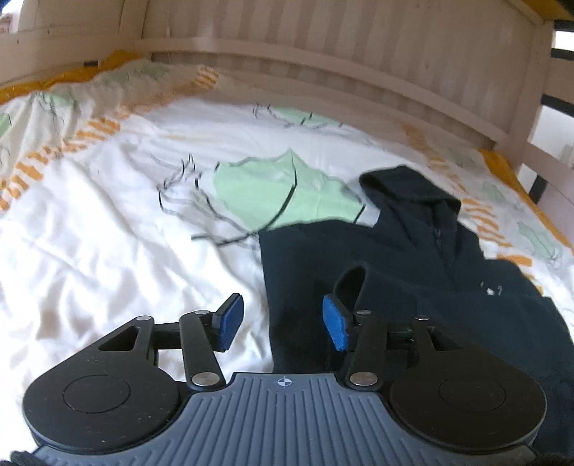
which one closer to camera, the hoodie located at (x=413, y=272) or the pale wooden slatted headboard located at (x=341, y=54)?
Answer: the hoodie
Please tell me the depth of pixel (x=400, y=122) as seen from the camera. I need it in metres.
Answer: 0.907 m
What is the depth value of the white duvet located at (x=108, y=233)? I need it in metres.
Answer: 0.207 m
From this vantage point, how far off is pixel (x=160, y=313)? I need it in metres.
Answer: 0.170 m
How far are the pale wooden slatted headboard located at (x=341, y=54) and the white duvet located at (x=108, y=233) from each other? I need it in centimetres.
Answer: 106.6 cm
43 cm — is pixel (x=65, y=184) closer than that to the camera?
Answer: yes
